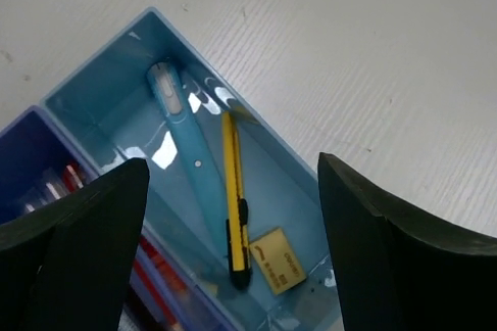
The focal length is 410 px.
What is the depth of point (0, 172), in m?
0.210
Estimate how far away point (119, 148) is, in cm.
25.5
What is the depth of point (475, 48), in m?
0.276
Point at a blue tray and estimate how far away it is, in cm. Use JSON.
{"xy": [105, 109], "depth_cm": 24.9}
